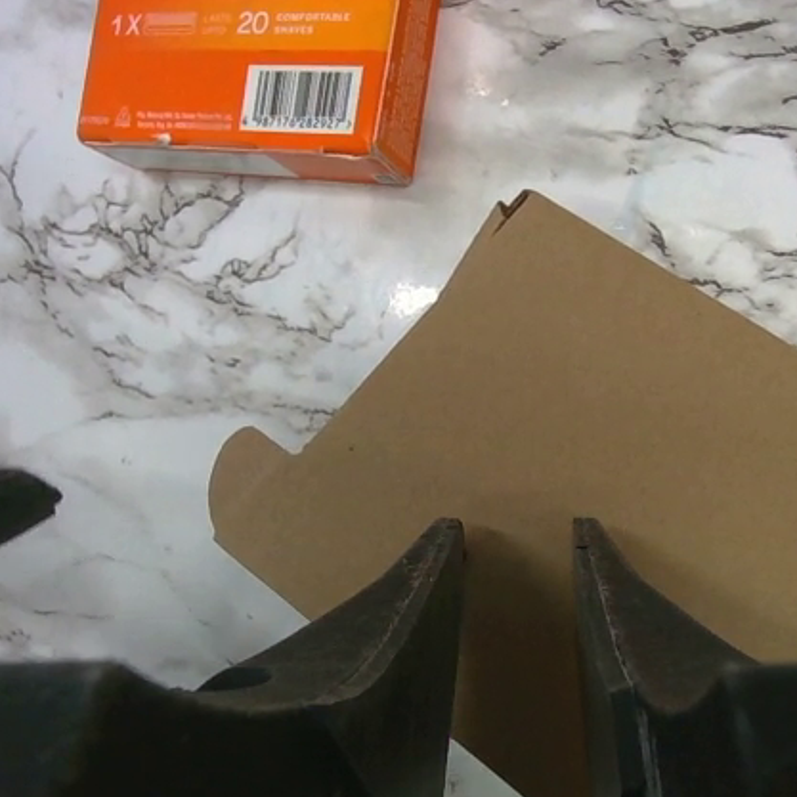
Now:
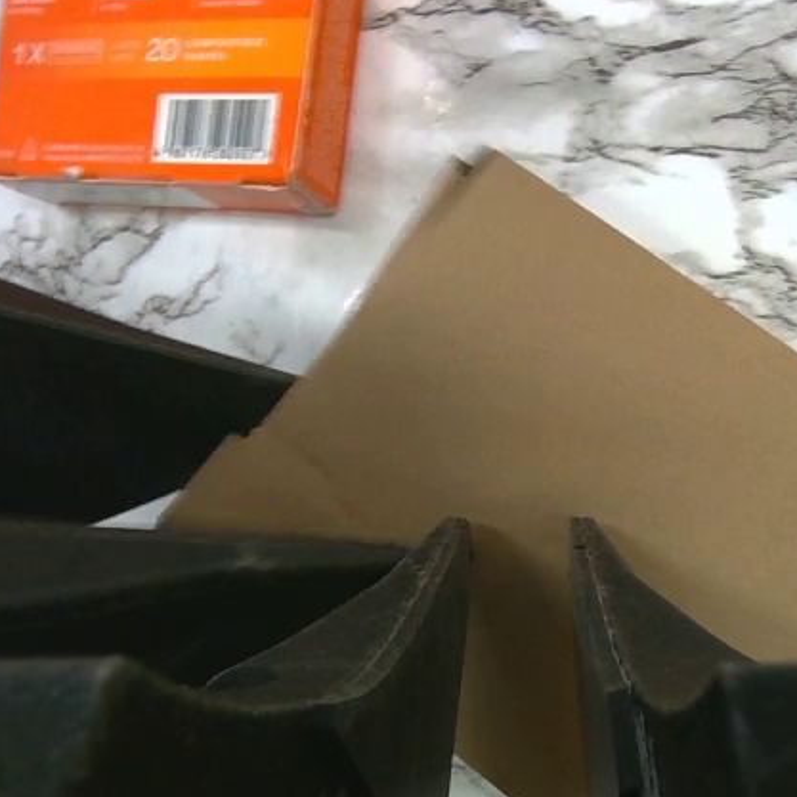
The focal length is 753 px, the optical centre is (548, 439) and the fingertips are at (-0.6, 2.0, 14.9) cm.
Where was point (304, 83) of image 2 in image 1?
[389, 56]
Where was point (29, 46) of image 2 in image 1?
[127, 18]
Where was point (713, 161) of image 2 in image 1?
[781, 141]
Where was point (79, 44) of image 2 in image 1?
[174, 17]
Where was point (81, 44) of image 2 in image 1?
[176, 17]
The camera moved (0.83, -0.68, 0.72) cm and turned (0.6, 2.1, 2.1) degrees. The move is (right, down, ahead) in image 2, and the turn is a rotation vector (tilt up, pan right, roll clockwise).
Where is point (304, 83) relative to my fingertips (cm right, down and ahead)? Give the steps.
Same point in image 1: (389, 56)
Lens distortion: small
With the camera's turn undone = (389, 56) rotated by (-0.6, -2.1, -2.1) degrees = (347, 69)
Parallax in x = 347 - 304 = 43 px
Pixels from centre = 347 - 548 = -201 px
Depth = (focal length × move right - pixels from centre × move ahead) / parallax = (753 × 0.83 - (-201) × 0.72) / 43 = (624.99 - (-144.72)) / 43 = 769.71 / 43 = 17.9 cm
Right of the camera = (x - centre x) × depth / focal length = (304 - 548) × 17.9 / 753 = -5.8 cm
Down from the camera = (y - centre y) × depth / focal length = (83 - 439) × 17.9 / 753 = -8.5 cm
From the fingertips = (right, down, depth) - fingertips = (-5.8, -8.5, 17.9) - (-0.6, 2.0, 14.9) = (-5.2, -10.5, 3.0) cm
Is that point where the fingertips would close? no
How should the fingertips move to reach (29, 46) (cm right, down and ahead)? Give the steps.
Same point in image 1: (127, 18)
Lens distortion: small
With the camera's turn undone = (127, 18) rotated by (-0.6, -2.1, -2.1) degrees = (77, 36)
Parallax in x = 77 - 29 = 48 px
Pixels from centre = 77 - 548 = -471 px
Depth = (focal length × move right - pixels from centre × move ahead) / parallax = (753 × 0.83 - (-471) × 0.72) / 48 = (624.99 - (-339.12)) / 48 = 964.11 / 48 = 20.1 cm
Right of the camera ≈ -14.0 cm
Down from the camera ≈ -10.6 cm
From the fingertips = (right, down, depth) - fingertips = (-14.0, -10.6, 20.1) - (-0.6, 2.0, 14.9) = (-13.4, -12.6, 5.2) cm
Is that point where the fingertips would close? no
